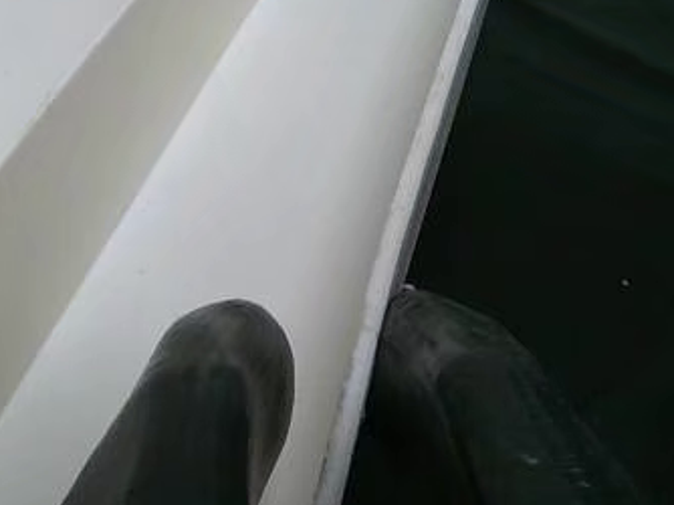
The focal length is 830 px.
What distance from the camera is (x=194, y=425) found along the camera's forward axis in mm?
67

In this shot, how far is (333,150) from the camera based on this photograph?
18.3 cm

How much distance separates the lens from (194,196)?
0.544 ft

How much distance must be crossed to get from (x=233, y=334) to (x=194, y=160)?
101 mm

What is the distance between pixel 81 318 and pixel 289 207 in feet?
0.152

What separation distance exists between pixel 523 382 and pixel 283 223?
91 mm

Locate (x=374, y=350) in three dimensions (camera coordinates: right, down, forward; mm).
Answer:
(4, 10, 87)

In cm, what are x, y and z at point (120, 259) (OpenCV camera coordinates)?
(-4.1, 0.1, 15.3)

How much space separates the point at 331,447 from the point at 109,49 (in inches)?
4.23

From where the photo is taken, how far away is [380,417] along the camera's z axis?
0.082 m

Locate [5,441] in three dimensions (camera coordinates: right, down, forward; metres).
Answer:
(-0.056, 0.032, 0.133)

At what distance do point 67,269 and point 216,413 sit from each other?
88 millimetres

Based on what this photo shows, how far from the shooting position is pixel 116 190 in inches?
6.27

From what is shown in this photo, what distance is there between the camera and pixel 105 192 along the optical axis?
6.17 inches

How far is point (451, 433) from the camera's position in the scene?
0.068 metres

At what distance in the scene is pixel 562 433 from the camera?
7.1 centimetres

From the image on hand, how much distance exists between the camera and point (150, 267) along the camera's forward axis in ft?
0.493

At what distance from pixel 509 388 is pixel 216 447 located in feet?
0.087
